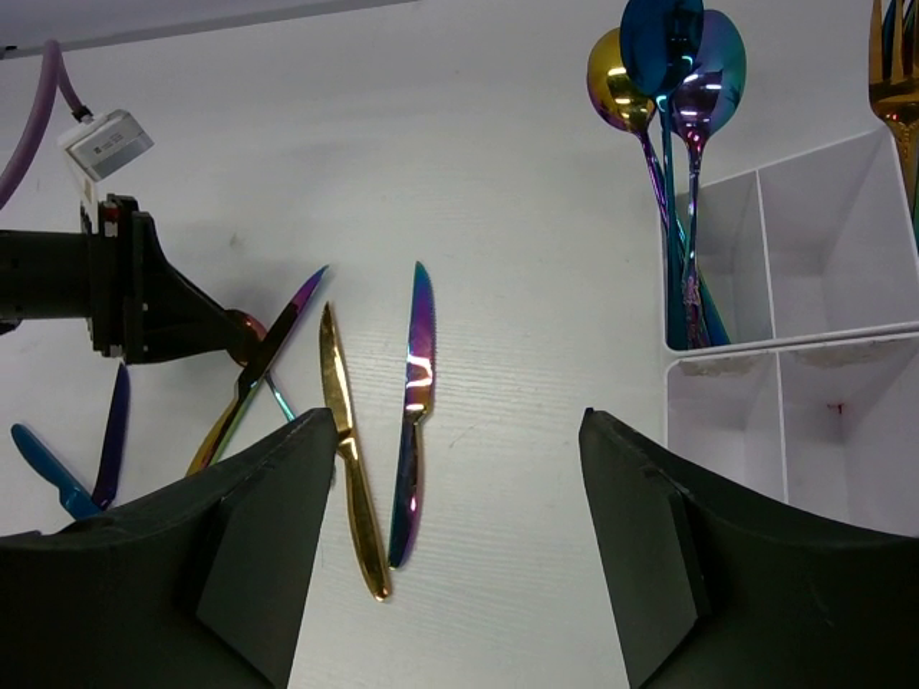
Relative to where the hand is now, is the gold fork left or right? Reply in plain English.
Confirmed: right.

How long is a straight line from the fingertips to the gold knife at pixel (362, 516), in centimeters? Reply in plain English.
approx 25.1 cm

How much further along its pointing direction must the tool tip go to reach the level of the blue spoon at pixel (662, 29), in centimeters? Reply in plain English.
About 19.6 cm.

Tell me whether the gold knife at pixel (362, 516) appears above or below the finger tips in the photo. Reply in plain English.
In the photo, the gold knife at pixel (362, 516) is below the finger tips.

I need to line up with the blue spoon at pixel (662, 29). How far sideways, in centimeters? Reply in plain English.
Around 9.4 cm right.

